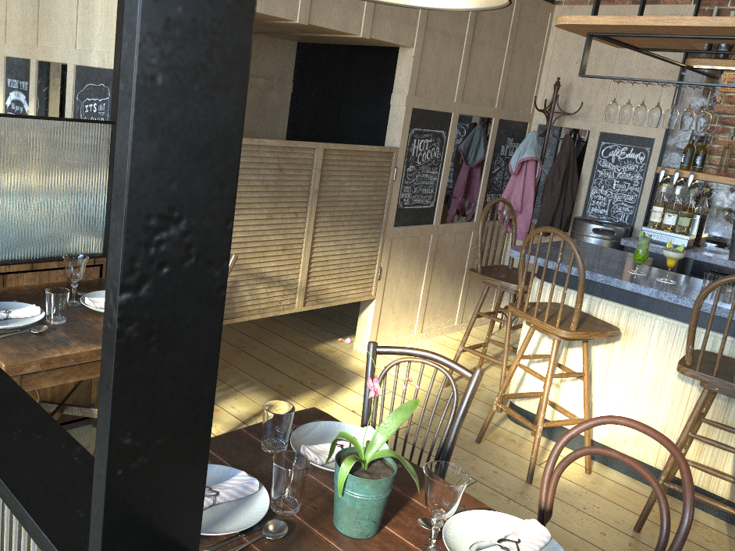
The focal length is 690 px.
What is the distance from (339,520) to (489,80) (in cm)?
398

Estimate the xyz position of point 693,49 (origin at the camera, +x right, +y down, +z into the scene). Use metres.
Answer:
(1.74, -1.22, 3.85)

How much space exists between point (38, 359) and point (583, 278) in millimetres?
2252

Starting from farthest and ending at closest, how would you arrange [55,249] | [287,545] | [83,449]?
1. [55,249]
2. [287,545]
3. [83,449]

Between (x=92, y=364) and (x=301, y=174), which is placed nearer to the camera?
(x=92, y=364)

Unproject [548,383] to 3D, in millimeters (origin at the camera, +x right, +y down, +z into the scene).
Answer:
(845, 502, 3343)

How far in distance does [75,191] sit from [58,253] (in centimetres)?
28

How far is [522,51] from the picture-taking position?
5.10 metres

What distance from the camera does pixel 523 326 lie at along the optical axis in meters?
3.92

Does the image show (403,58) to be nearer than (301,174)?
No

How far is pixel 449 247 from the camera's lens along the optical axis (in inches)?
200

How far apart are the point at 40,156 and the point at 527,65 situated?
373cm

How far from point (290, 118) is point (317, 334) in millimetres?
1866

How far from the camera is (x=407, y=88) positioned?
13.9 feet

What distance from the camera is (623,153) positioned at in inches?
199

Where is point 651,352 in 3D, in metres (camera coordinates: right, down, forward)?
(1.35, 0.37, 3.45)

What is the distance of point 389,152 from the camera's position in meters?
4.29

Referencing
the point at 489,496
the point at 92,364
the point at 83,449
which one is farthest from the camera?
the point at 489,496

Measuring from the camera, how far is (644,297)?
136 inches

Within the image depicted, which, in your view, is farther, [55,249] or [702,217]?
[702,217]

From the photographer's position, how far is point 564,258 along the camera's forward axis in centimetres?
373

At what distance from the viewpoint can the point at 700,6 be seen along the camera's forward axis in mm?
4649

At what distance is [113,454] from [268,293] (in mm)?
3595
